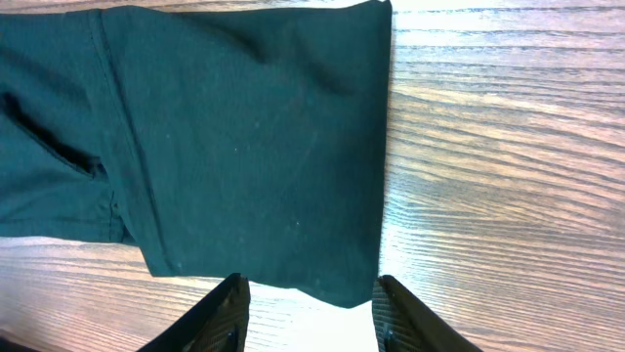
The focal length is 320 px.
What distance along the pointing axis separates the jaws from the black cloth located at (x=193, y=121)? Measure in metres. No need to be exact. Approximately 0.15 m.
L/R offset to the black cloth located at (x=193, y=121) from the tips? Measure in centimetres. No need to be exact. Best guess: 8 cm left.
